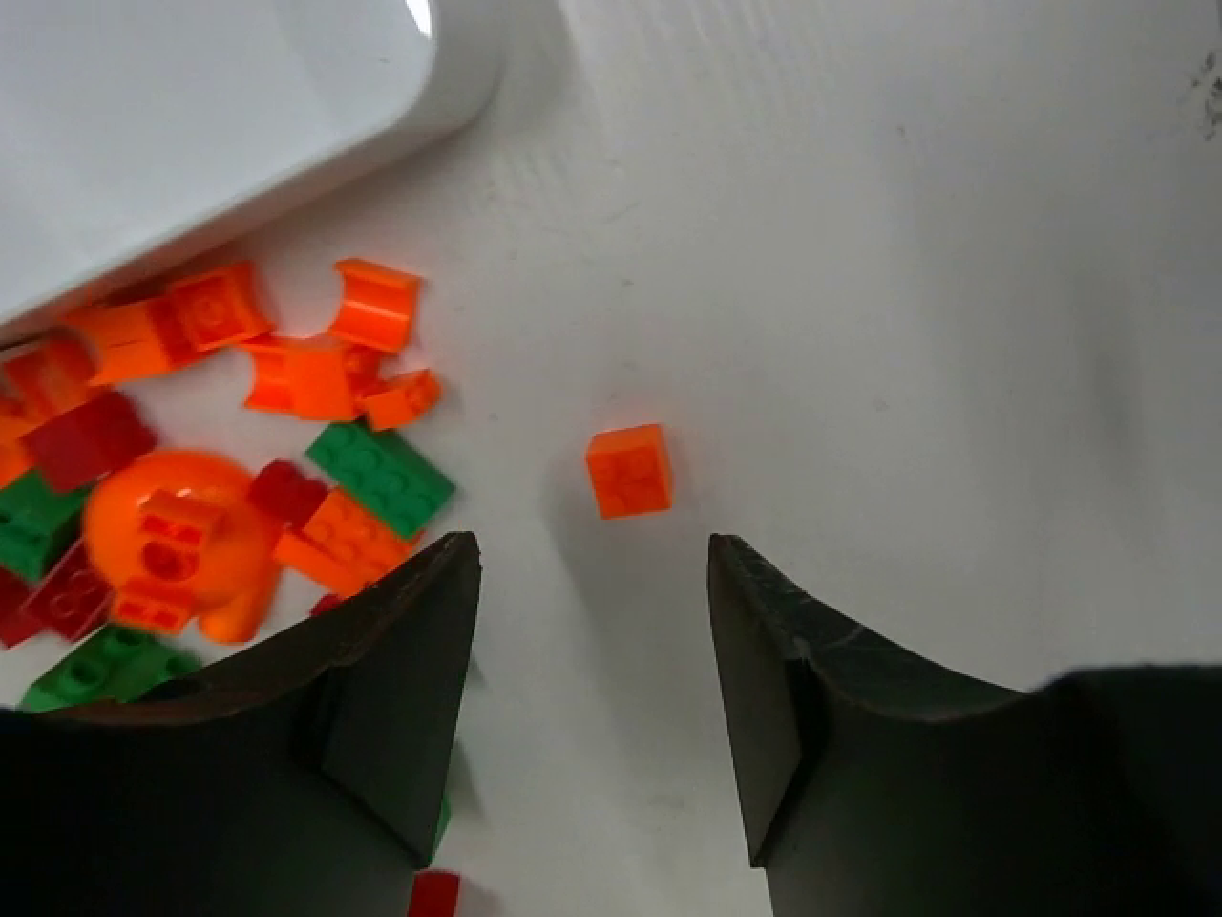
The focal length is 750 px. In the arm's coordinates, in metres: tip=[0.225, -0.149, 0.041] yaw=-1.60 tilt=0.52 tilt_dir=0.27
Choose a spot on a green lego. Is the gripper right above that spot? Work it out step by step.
Green lego: at (379, 469)
Spot straight below the gripper: (601, 517)
Offset right in the picture: about -0.052 m
Offset up in the picture: about 0.007 m
Picture right, in the arm's axes = (cos(yaw), sin(yaw)) = (cos(-1.60), sin(-1.60)) = (-0.029, -1.000)
Picture up, in the arm's axes = (-sin(yaw), cos(yaw)) = (1.000, -0.029)
Move = offset right * picture right + offset up * picture up = -0.052 * (-0.029, -1.000) + 0.007 * (1.000, -0.029) = (0.009, 0.052) m
Goal = tip + move = (0.225, -0.149) + (0.009, 0.052) = (0.234, -0.097) m
Length of the move = sqrt(0.009^2 + 0.052^2) = 0.053 m
Lined up (within 0.02 m)? 0.053 >= 0.02, so no
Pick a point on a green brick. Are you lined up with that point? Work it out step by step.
Green brick: at (41, 520)
Spot straight below the gripper: (601, 517)
Offset right in the picture: about -0.138 m
Offset up in the picture: about -0.007 m
Picture right, in the arm's axes = (cos(yaw), sin(yaw)) = (cos(-1.60), sin(-1.60)) = (-0.029, -1.000)
Picture up, in the arm's axes = (-sin(yaw), cos(yaw)) = (1.000, -0.029)
Move = offset right * picture right + offset up * picture up = -0.138 * (-0.029, -1.000) + (-0.007) * (1.000, -0.029) = (-0.003, 0.138) m
Goal = tip + move = (0.225, -0.149) + (-0.003, 0.138) = (0.222, -0.011) m
Length of the move = sqrt((-0.003)^2 + 0.138^2) = 0.138 m
Lined up (within 0.02 m)? 0.138 >= 0.02, so no
